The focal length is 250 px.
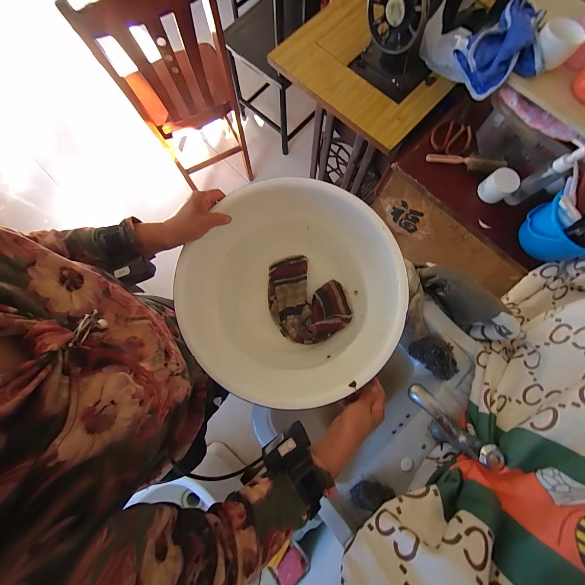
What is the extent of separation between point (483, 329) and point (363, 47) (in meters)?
0.781

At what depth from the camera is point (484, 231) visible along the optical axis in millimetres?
612

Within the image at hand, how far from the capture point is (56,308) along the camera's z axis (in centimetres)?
24.1

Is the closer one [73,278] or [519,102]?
[73,278]

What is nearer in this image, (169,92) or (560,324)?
(560,324)

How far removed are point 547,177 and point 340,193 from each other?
0.468 metres

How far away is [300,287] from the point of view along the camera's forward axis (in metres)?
0.511

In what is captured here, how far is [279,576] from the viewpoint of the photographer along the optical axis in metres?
0.563

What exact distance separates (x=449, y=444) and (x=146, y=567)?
501 millimetres

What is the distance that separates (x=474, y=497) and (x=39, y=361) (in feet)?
1.774

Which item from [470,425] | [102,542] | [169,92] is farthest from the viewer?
[169,92]

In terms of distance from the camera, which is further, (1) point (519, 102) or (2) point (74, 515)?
(1) point (519, 102)

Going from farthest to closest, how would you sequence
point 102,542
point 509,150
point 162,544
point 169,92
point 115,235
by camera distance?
point 169,92
point 509,150
point 115,235
point 162,544
point 102,542

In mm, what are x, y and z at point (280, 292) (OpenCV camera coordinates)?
(-25, 0, 508)

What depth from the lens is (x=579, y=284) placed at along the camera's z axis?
1.804 ft

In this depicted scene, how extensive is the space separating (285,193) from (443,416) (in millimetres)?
485

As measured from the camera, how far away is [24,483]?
148 millimetres

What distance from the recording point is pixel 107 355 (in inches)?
9.54

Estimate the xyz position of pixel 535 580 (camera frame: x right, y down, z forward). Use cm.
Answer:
(26.3, 31.3, 27.2)

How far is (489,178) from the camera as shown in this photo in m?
0.592

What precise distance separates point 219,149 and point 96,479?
5.533 feet

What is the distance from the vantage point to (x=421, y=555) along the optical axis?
0.310 meters

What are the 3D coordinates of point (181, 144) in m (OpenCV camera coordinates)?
(-0.639, -0.854, 1.446)
